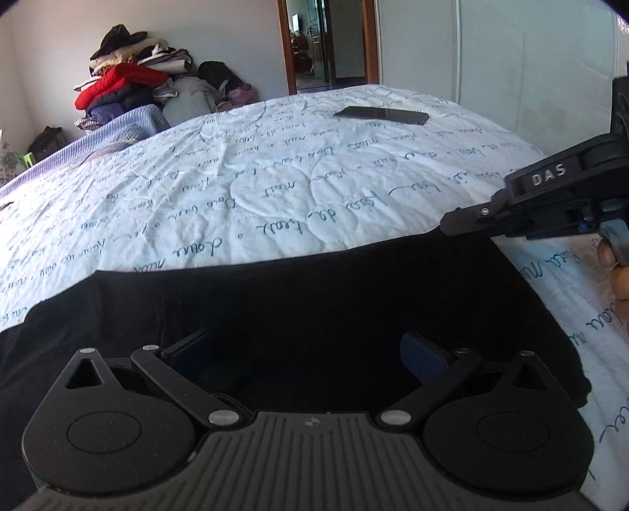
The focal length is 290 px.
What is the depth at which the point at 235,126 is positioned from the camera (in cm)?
48.8

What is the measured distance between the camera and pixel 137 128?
90.6 cm

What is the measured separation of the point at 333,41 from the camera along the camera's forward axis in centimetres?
313.4

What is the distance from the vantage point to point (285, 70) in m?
2.155

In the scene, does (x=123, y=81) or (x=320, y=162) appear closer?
(x=320, y=162)

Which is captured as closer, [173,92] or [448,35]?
[448,35]

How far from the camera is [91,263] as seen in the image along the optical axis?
23.8 cm

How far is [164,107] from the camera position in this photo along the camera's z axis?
1658 mm

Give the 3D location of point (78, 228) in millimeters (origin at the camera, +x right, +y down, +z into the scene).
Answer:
(-308, -45, 300)

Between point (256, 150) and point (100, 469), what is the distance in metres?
0.393

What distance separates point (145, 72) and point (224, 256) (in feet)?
6.734

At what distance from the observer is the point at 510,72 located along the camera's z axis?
50.7 cm

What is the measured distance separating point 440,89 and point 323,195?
3.088 feet

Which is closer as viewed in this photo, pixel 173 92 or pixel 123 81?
pixel 123 81

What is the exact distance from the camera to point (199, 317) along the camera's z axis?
171 millimetres

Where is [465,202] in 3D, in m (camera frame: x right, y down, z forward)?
(0.140, -0.054, 0.236)

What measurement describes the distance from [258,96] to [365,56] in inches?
45.82

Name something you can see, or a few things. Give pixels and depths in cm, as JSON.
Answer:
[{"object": "doorway", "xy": [326, 43], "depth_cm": 315.4}, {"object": "dark phone", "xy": [381, 115], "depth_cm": 44.0}]
